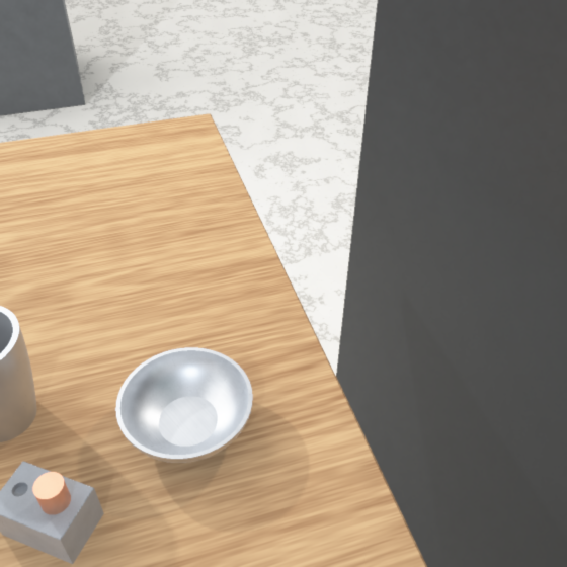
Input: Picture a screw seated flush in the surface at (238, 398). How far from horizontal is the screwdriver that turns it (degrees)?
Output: 43°
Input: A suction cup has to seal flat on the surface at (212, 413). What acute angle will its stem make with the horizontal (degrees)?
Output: 88°
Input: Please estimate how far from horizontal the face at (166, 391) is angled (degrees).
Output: 33°
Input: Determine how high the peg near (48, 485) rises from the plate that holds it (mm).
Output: 22 millimeters
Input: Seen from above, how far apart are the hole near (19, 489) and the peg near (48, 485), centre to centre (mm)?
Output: 29 millimeters
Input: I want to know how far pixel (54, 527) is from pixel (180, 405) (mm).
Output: 146 millimeters
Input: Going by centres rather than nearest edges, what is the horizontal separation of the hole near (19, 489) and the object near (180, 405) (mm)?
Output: 135 millimeters
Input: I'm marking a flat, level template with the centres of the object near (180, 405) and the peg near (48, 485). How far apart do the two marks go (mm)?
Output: 121 millimeters
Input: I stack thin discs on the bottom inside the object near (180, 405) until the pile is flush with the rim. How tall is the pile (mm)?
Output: 30 millimeters
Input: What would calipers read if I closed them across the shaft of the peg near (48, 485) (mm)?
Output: 20 millimeters
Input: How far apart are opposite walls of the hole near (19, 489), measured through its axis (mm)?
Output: 11 millimeters
